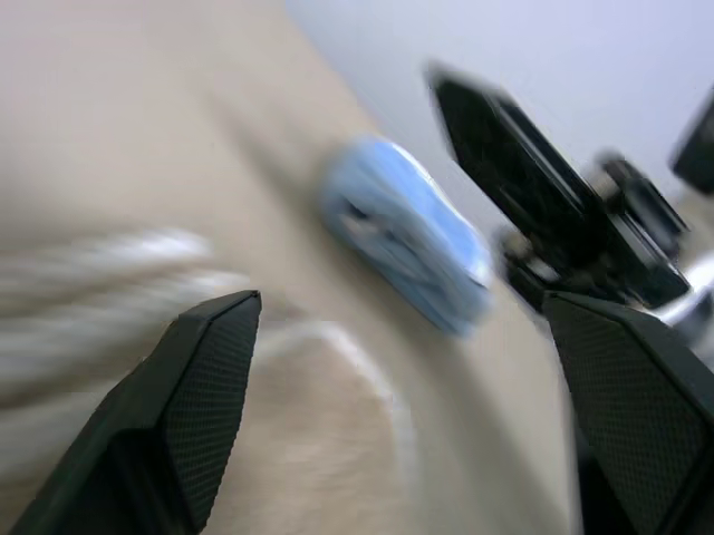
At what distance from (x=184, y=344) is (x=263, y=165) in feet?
0.81

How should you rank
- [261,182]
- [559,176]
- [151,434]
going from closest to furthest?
1. [151,434]
2. [559,176]
3. [261,182]

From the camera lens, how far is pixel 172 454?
6.1cm

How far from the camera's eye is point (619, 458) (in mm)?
75

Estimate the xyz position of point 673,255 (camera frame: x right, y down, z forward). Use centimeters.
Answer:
(10.6, -0.4, 14.5)

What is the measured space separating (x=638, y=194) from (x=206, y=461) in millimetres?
148

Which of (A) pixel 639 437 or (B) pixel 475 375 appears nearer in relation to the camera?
(A) pixel 639 437

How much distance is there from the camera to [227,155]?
27.3 cm

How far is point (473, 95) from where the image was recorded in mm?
141

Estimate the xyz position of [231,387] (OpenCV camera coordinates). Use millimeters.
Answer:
(-24, 23, 85)

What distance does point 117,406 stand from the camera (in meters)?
0.06

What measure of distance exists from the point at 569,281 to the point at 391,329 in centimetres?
16.6

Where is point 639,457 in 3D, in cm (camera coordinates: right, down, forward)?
(4.5, 3.0, 6.9)

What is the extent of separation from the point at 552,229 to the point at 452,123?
0.168 ft

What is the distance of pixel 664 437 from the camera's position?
0.209 feet

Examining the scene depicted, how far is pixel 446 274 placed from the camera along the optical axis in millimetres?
303

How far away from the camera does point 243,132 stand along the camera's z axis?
30.2cm

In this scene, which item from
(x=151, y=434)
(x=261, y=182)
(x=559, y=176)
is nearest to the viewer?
(x=151, y=434)

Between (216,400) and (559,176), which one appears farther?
(559,176)

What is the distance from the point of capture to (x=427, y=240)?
0.29 m

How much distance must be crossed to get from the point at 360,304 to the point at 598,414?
0.23m

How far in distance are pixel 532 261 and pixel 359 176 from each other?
0.530 feet

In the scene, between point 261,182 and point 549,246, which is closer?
point 549,246
